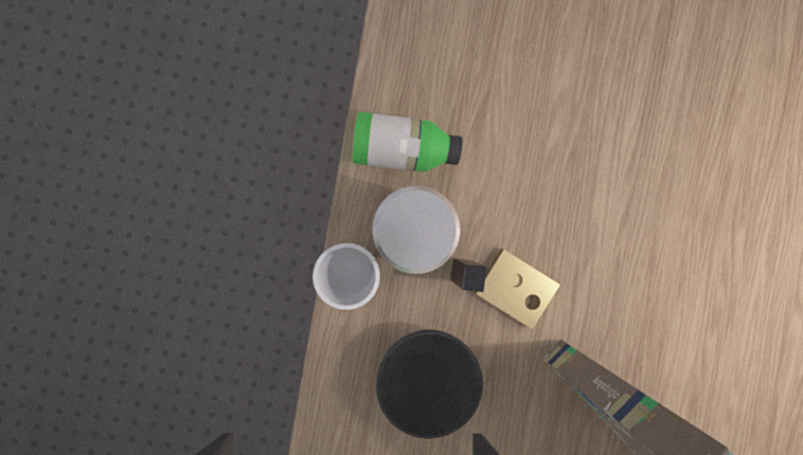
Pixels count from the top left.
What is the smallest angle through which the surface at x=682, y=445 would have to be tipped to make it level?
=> 90 deg
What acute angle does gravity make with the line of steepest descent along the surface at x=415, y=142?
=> 84 deg
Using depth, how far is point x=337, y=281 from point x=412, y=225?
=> 144 millimeters
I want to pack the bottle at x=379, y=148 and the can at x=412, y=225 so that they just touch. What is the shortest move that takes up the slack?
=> 23 millimeters
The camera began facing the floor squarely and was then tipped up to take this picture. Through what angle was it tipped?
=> 3 deg
